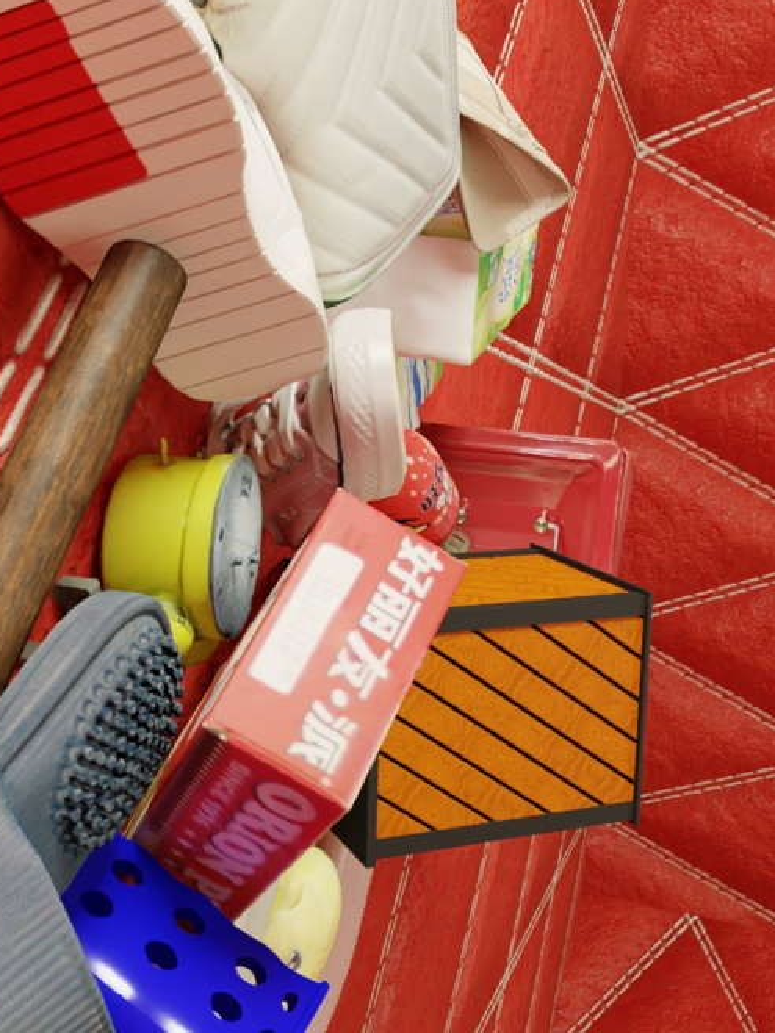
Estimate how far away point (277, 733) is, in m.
0.564
